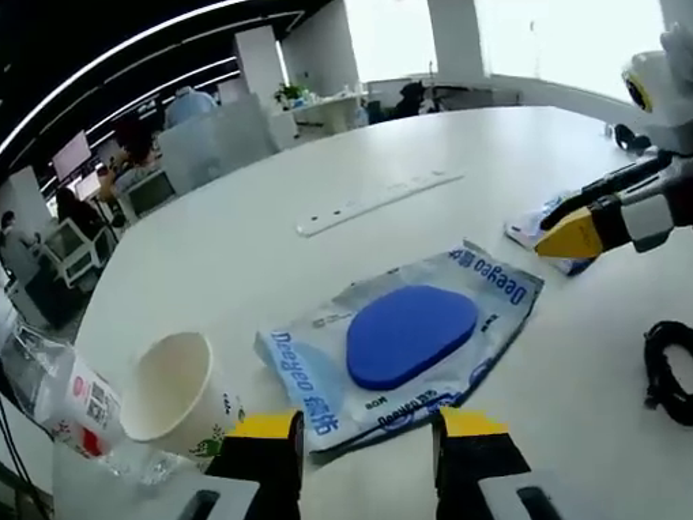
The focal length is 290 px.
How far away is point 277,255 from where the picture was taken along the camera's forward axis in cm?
35.8

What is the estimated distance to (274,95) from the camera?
3.06 metres

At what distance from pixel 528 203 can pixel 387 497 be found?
39.5cm

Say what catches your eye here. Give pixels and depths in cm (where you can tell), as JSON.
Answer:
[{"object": "white table", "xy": [304, 248], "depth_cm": 35.6}, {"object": "paper cup", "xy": [176, 391], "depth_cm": 15.0}, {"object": "white power strip", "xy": [368, 200], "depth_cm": 43.2}, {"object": "coiled black cable", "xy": [681, 370]}, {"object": "plastic bottle", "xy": [67, 399]}]

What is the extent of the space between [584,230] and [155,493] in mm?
361

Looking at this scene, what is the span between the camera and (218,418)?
0.419ft

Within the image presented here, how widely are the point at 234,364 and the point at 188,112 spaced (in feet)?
7.88

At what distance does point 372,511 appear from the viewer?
0.12m

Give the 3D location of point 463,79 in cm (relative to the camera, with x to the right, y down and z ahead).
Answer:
(112.7, -184.1, 230.6)

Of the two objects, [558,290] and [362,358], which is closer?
[362,358]

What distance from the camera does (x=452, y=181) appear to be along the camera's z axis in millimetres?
440

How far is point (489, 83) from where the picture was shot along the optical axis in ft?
6.82

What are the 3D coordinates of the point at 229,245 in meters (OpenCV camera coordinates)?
(-0.178, -0.025, 0.415)

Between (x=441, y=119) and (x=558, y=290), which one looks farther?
(x=441, y=119)

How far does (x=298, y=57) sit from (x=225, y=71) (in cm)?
154.1

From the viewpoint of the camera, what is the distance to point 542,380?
0.512ft

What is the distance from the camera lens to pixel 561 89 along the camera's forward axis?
1484 mm

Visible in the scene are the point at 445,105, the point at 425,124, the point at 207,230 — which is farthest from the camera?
the point at 445,105
